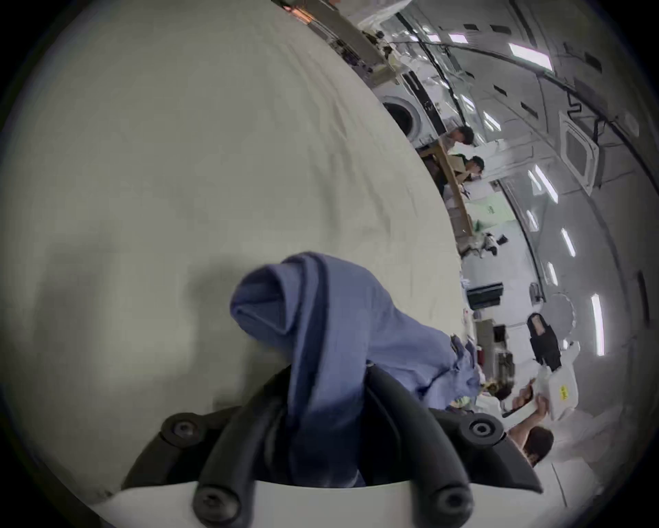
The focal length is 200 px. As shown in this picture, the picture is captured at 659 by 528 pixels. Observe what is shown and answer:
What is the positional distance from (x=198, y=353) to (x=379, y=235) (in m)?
0.21

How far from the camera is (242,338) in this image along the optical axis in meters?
0.09

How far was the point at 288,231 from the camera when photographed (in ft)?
0.41

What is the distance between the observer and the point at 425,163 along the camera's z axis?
2007 mm

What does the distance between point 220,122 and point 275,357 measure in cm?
15.1

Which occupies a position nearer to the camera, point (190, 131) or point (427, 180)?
point (190, 131)

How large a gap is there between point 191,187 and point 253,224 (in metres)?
0.04

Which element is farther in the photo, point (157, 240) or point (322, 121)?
point (322, 121)

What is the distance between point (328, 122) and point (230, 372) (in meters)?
0.27

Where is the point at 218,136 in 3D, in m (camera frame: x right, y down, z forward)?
(-0.070, -0.081, 0.094)

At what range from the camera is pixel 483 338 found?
261.7 cm

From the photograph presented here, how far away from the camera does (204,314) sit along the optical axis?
0.253 ft

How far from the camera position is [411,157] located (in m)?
0.67

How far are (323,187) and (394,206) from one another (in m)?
0.18

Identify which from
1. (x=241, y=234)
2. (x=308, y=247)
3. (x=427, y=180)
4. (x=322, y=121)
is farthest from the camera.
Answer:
(x=427, y=180)

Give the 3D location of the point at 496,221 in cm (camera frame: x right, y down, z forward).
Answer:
(430.2, -111.0, 377.6)

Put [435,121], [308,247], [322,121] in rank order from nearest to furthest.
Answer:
[308,247], [322,121], [435,121]

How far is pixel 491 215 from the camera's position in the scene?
3.94 meters

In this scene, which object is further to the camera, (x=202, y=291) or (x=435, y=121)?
(x=435, y=121)

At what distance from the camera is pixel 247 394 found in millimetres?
82

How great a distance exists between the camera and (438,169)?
6.869 feet

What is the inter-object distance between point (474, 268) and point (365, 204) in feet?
17.64

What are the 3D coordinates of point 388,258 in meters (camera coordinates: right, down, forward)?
(0.072, -0.007, 0.234)
